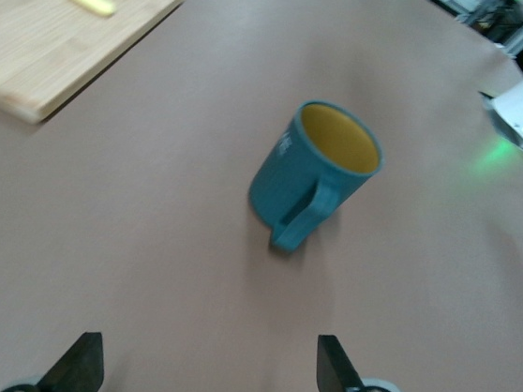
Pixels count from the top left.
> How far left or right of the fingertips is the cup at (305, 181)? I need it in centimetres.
Right 6.4 centimetres
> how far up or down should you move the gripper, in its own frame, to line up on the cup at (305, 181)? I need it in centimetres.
Up 7.0 centimetres
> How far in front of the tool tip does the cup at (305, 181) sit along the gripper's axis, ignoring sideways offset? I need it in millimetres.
121 millimetres
